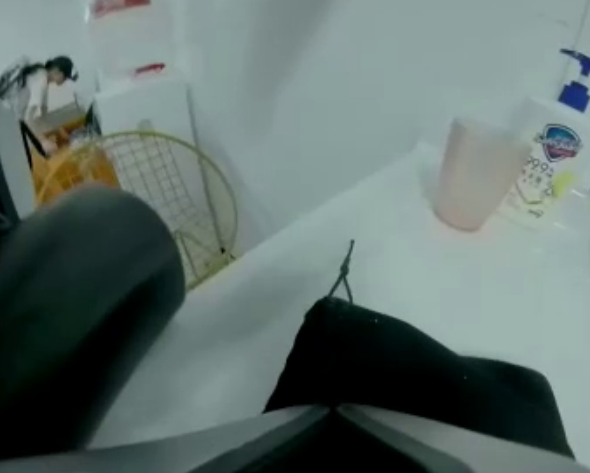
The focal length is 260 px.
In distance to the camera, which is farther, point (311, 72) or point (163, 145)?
point (163, 145)

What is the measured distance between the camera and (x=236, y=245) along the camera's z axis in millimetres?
1079

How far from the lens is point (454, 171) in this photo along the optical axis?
0.717 feet

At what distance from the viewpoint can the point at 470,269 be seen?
0.202 m

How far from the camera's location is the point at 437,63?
321mm

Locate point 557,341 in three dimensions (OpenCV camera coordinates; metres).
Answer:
(0.216, 0.080, 0.144)

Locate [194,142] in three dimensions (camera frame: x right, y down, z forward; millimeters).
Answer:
(-367, -347, 944)

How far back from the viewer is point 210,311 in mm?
158

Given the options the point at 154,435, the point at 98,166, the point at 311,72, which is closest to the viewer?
the point at 154,435

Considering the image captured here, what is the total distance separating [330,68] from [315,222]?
39.1 cm

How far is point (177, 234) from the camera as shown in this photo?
971 millimetres

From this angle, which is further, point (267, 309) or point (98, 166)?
point (98, 166)

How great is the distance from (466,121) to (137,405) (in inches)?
13.41

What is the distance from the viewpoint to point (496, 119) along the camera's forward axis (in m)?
0.293

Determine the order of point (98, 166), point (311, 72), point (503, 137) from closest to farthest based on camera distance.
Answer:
point (503, 137) < point (311, 72) < point (98, 166)

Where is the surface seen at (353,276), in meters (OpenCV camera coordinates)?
(0.044, 0.030, 0.193)

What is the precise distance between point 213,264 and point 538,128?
1111 mm

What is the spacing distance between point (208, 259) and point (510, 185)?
42.56 inches

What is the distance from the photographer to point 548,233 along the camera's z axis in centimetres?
23.6

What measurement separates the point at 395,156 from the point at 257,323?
0.394 meters

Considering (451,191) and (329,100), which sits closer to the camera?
(451,191)

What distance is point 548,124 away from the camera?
18.7 centimetres

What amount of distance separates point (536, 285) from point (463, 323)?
0.109 m
